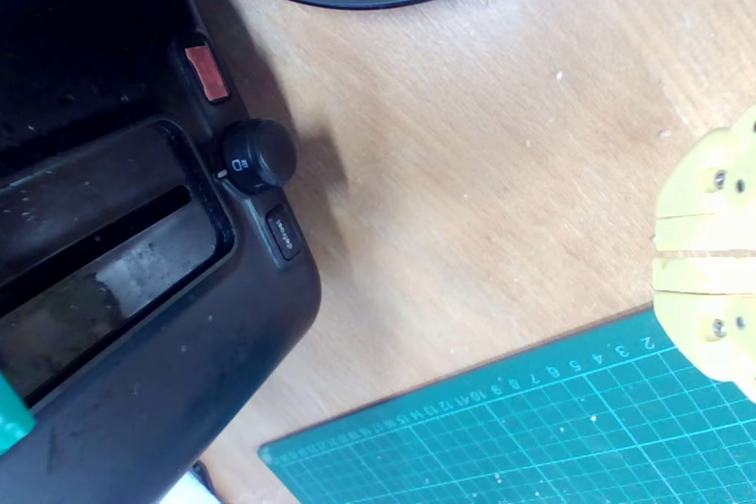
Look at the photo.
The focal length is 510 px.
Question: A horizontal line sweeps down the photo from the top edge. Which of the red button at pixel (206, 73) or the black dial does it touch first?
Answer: the red button

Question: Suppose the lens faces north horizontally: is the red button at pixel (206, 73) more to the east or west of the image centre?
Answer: west

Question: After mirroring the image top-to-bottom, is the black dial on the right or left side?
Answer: left

